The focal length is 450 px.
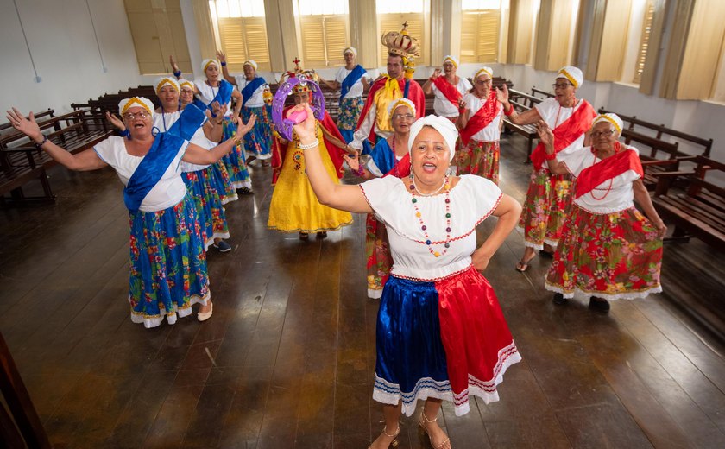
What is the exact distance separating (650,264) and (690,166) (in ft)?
10.7

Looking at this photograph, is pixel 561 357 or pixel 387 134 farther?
pixel 387 134

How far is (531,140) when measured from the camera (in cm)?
677

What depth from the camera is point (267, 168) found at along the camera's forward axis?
721 centimetres

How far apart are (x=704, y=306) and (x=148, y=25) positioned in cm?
1294

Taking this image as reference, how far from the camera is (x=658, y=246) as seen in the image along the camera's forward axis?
2977 millimetres

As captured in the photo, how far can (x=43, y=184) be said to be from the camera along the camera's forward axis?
5.92 meters

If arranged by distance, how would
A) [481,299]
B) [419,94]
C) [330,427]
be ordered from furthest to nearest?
[419,94] → [330,427] → [481,299]

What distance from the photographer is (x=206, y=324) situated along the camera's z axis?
3363 millimetres

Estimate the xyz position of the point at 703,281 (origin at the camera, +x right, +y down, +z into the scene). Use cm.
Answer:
(270, 45, 355)

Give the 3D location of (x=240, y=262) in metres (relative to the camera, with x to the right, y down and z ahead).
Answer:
(-1.16, 0.36, 4.25)

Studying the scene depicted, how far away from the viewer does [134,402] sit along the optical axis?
2.65 meters

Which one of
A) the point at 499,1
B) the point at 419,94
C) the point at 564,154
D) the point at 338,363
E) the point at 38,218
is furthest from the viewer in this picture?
the point at 499,1

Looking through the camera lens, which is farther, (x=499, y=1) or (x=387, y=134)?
(x=499, y=1)

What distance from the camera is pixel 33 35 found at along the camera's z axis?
316 inches

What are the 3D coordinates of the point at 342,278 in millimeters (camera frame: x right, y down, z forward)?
(-176, 469, 3902)

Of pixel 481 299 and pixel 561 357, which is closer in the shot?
pixel 481 299

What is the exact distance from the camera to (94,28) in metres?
10.1

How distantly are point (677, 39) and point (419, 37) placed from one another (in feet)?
23.9

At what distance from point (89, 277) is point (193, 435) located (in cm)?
240

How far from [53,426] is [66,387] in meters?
0.34

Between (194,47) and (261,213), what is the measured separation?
25.4ft

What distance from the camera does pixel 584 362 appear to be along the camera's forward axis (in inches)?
110
